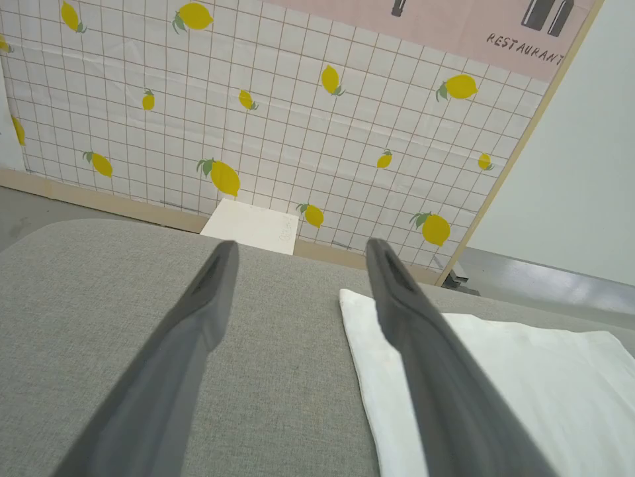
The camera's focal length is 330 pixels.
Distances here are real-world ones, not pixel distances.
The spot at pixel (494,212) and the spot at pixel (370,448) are 1.004 metres apart.
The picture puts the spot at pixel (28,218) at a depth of 0.792 metres.
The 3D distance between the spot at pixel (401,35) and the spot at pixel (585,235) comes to 0.921 metres.
